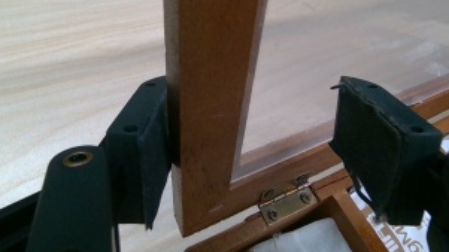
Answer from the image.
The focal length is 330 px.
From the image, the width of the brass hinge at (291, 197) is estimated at 1.1 centimetres.
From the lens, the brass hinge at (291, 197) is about 12.9 centimetres away.
